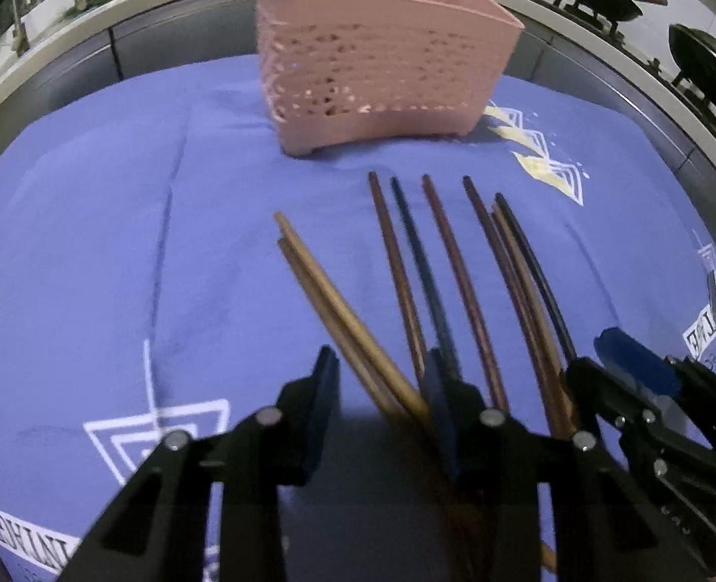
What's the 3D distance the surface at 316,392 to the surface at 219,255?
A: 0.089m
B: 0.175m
A

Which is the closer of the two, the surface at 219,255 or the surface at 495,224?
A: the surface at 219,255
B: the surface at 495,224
A

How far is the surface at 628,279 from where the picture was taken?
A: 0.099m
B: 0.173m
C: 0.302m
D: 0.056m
B

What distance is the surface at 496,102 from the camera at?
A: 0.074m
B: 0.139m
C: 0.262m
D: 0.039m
C

